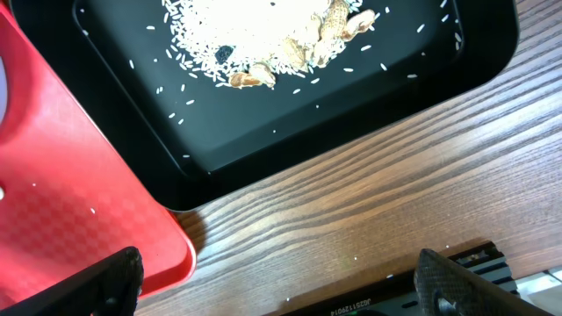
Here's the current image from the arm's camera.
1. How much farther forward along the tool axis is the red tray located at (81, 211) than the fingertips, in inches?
Approximately 6.5 in.
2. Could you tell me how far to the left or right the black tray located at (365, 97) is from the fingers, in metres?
0.067 m to the right, roughly.
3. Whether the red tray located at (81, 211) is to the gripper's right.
no
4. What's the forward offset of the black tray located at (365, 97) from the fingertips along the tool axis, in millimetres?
About 148 mm along the axis.
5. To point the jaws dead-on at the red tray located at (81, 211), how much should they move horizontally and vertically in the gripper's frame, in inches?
It's 8.0 in to the left and 3.9 in down in the gripper's frame.
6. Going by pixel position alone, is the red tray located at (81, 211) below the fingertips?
No.
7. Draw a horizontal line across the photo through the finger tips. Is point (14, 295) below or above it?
In the photo, point (14, 295) is below the finger tips.
